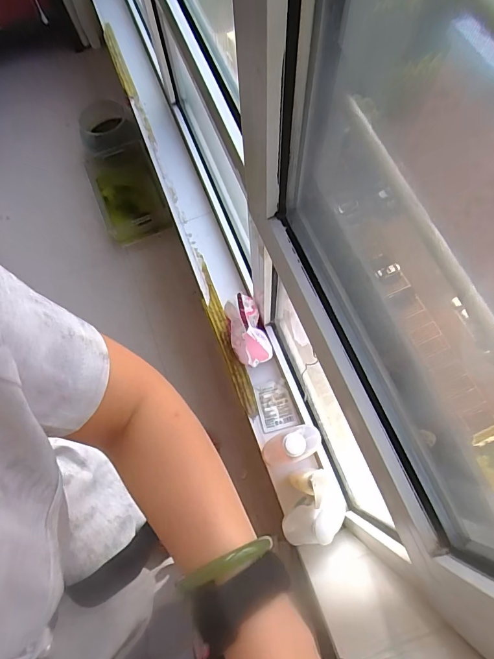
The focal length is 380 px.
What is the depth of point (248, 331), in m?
0.869
